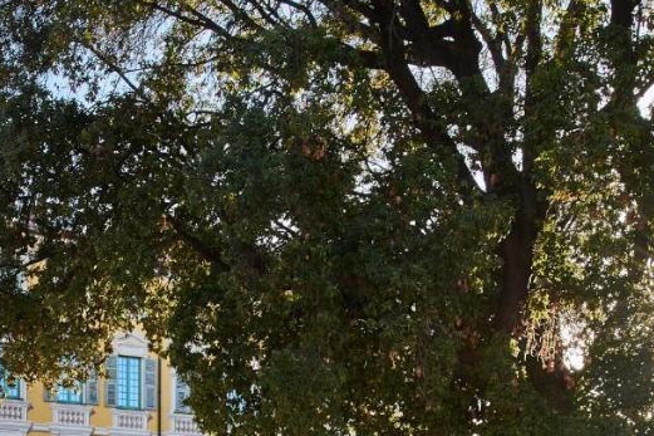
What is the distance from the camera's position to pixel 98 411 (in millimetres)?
46886

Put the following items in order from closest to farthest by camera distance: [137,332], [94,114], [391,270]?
1. [391,270]
2. [94,114]
3. [137,332]

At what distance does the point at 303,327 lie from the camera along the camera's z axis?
50.1 ft

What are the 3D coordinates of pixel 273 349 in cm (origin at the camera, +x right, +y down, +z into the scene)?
(-54, 131, 1531)

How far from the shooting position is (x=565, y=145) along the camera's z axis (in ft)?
50.2

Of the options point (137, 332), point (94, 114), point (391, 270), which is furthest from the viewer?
point (137, 332)

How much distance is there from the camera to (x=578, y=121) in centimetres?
1541

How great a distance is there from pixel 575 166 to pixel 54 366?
7077 millimetres

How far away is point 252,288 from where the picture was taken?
49.7ft

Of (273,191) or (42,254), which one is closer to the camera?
(273,191)

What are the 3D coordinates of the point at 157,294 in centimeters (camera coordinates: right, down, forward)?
(-202, 91, 1826)

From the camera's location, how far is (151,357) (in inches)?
1899

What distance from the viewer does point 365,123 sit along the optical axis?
685 inches

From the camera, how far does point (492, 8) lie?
53.9 ft

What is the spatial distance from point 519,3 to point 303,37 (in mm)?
2196

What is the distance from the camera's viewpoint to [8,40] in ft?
59.6

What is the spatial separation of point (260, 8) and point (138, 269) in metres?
3.64

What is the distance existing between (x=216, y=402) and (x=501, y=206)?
11.5 ft

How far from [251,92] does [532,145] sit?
2.92m

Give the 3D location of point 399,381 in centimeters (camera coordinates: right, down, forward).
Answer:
(75, 169, 1608)

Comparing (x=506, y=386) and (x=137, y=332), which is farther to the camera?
(x=137, y=332)

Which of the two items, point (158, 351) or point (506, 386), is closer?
point (506, 386)

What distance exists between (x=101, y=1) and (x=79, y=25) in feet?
2.13
